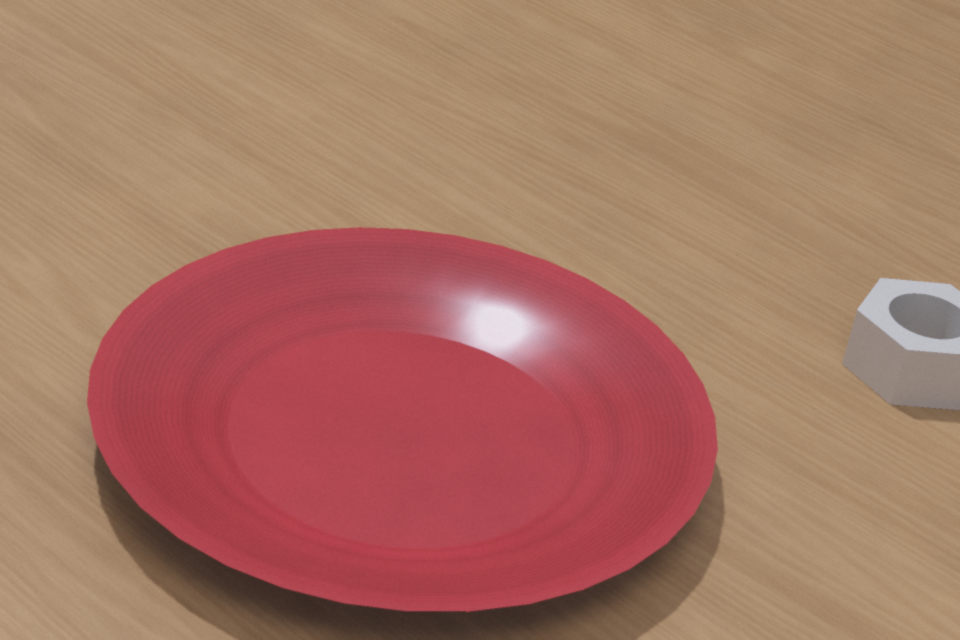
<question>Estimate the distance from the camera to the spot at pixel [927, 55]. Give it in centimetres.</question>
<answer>The estimated depth of the spot at pixel [927, 55] from the camera is 76.2 centimeters.</answer>
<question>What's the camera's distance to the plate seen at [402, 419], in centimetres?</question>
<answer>The plate seen at [402, 419] sits 51.0 centimeters from the camera.</answer>
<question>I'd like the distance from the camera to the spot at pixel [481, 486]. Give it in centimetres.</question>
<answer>The estimated depth of the spot at pixel [481, 486] from the camera is 49.0 centimeters.</answer>
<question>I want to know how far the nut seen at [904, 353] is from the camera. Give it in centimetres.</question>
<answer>The estimated depth of the nut seen at [904, 353] from the camera is 54.0 centimeters.</answer>
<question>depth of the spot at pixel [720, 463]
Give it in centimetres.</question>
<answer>The spot at pixel [720, 463] appears at a camera distance of 51.7 centimeters.</answer>
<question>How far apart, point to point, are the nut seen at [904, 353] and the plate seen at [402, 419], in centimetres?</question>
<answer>Measured in 3D, the distance from the nut seen at [904, 353] to the plate seen at [402, 419] is 15.0 centimeters.</answer>
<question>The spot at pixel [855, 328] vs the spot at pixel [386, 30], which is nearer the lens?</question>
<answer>Comparing how far the spot at pixel [855, 328] and the spot at pixel [386, 30] are from the camera, the nearer is the spot at pixel [855, 328].</answer>
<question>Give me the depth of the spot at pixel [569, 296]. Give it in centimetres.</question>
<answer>In this image, the depth of the spot at pixel [569, 296] is roughly 55.1 centimeters.</answer>
